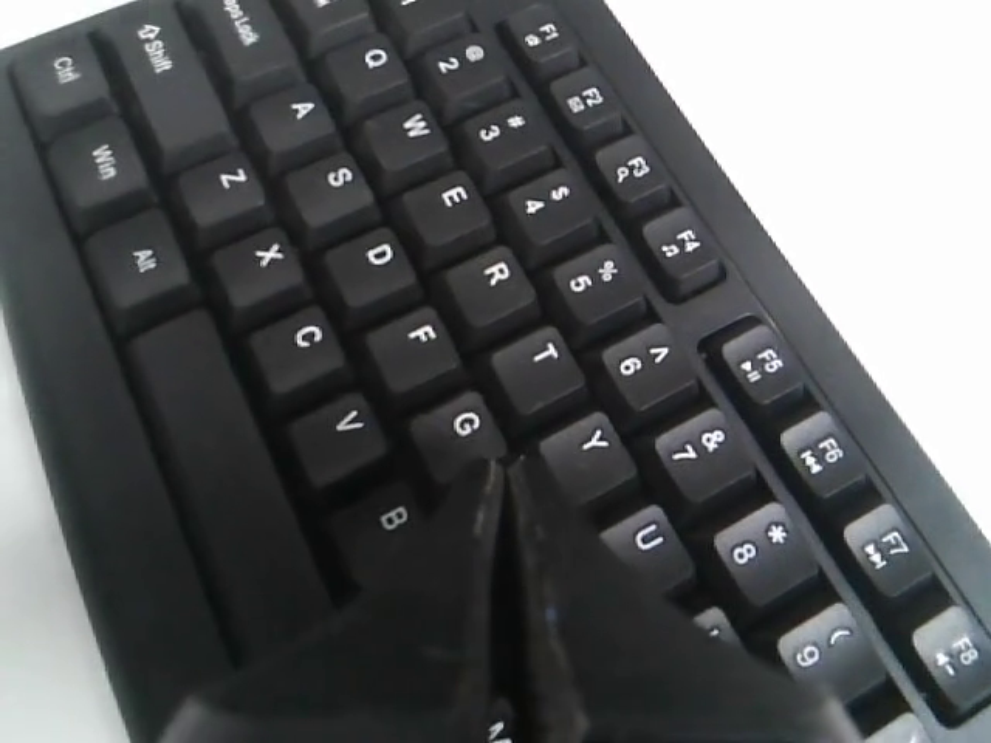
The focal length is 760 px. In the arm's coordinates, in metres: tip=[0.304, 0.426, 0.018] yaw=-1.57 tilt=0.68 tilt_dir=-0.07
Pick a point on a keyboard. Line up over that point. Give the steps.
Keyboard: at (338, 251)
Spot straight below the gripper: (498, 559)
Offset right in the image ≈ -0.031 m
Offset up in the image ≈ 0.057 m
Image right, in the arm's axes = (cos(yaw), sin(yaw)) = (cos(-1.57), sin(-1.57)) = (0.001, -1.000)
Image up, in the arm's axes = (-sin(yaw), cos(yaw)) = (1.000, 0.001)
Move = offset right · image right + offset up · image up = -0.031 · (0.001, -1.000) + 0.057 · (1.000, 0.001) = (0.057, 0.031) m
Target = tip + move = (0.304, 0.426) + (0.057, 0.031) = (0.361, 0.457) m
Distance to move = √(0.057² + 0.031²) = 0.065 m
Lined up before moving (within 0.02 m)? 0.065 ≥ 0.02, so no
